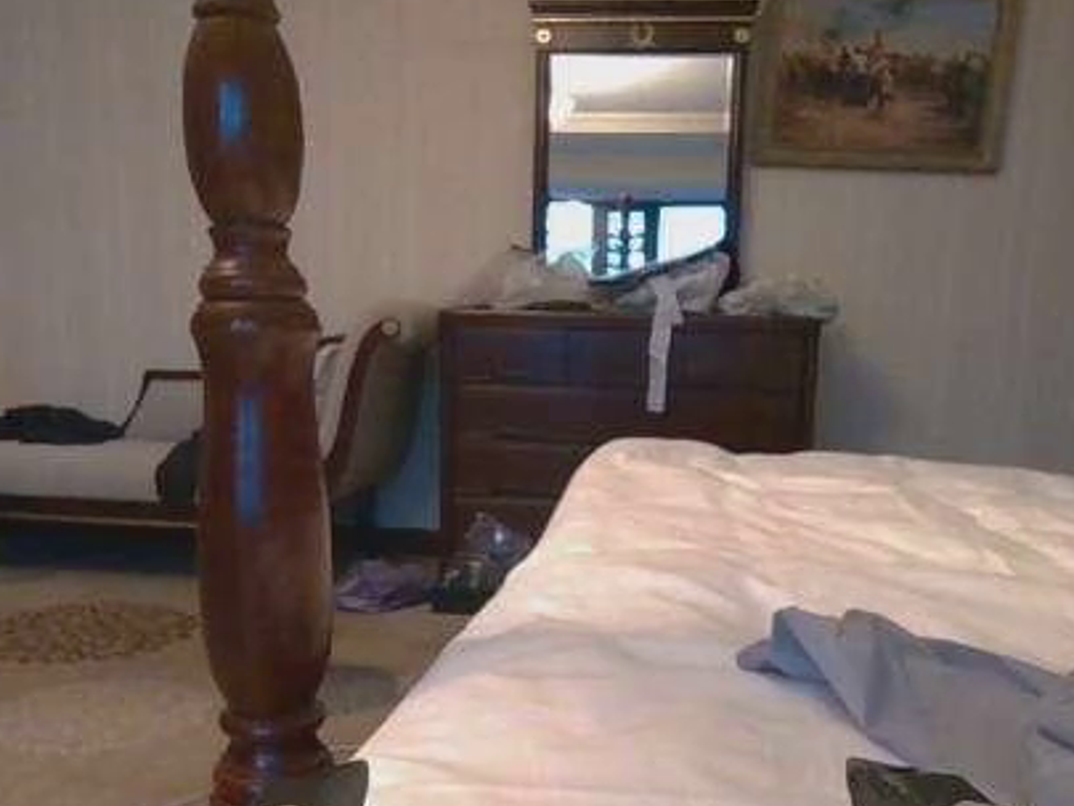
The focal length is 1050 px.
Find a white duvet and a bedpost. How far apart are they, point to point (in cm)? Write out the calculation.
White duvet: at (587, 727), depth ≈ 50.5 cm
Bedpost: at (263, 539), depth ≈ 74.5 cm
Offset across the image ≈ 24.0 cm
Depth offset = 74.5 − 50.5 = 24.0 cm
Distance = √(offset across the image² + depth offset²) = √(24.0² + 24.0²) = 33.9 cm
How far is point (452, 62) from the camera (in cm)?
355.2
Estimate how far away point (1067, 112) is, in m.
3.395
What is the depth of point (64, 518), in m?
3.221
